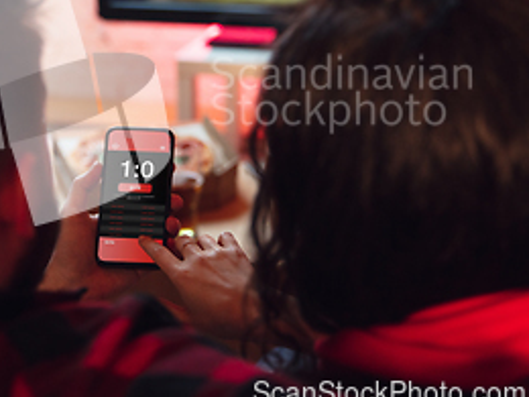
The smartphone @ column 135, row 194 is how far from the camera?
It's roughly 129.7 centimetres from the lens.

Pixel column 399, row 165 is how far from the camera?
It's roughly 89.5 centimetres from the lens.

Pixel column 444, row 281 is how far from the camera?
It's roughly 92.9 centimetres from the lens.

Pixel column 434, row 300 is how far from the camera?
It's roughly 94.1 centimetres from the lens.

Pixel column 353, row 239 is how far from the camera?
It's roughly 92.9 centimetres from the lens.

